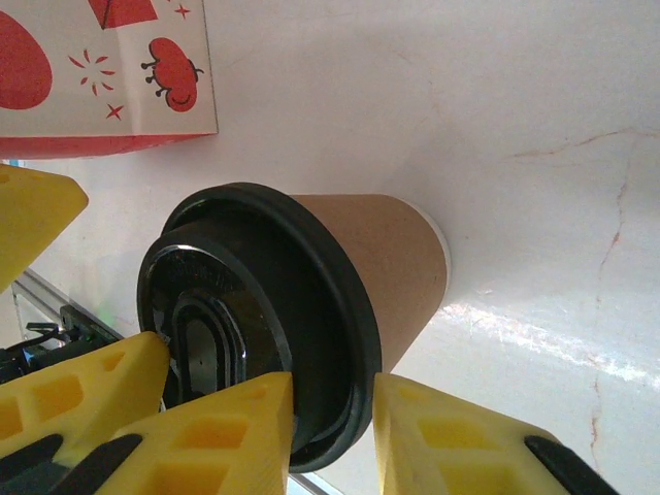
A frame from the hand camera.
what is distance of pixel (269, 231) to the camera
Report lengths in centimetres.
10.2 cm

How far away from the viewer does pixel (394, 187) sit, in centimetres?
18.3 cm

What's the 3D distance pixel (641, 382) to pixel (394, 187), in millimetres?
117 mm

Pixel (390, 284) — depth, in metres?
0.118 m

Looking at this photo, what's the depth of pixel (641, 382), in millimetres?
140 mm

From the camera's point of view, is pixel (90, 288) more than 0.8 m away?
no

